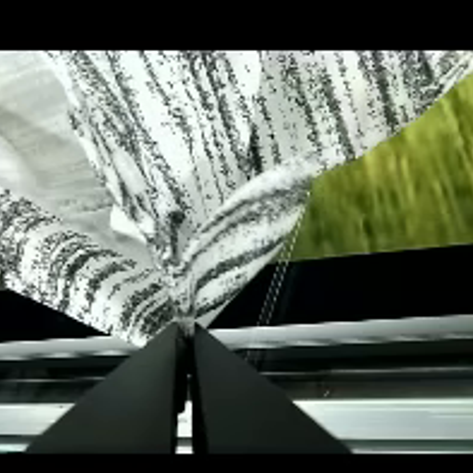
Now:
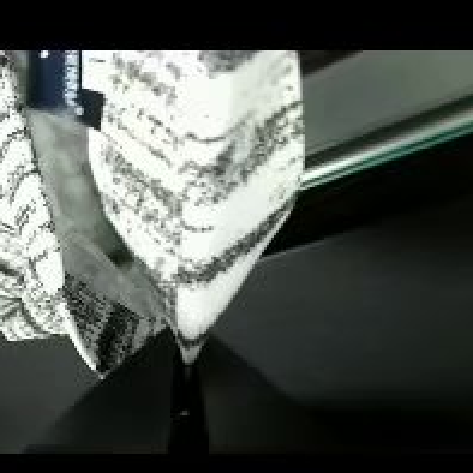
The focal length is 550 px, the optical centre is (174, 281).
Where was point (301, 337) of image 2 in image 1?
out of view
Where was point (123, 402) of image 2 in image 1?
on the gripper
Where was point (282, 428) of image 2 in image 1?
on the gripper
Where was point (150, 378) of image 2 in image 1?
on the gripper
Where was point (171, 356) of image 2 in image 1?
on the gripper
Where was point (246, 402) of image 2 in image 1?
on the gripper
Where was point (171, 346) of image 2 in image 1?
on the gripper
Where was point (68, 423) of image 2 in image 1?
on the gripper
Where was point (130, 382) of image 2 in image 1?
on the gripper
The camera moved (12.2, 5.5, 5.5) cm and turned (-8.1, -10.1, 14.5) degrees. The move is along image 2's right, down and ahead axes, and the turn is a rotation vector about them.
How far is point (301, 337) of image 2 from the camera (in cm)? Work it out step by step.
Same point in image 1: out of view, so can't triangulate
Depth ≈ 23.5 cm
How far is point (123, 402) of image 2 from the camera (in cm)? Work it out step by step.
Same point in image 1: it moves with the camera, so can't triangulate
Depth ≈ 10.9 cm
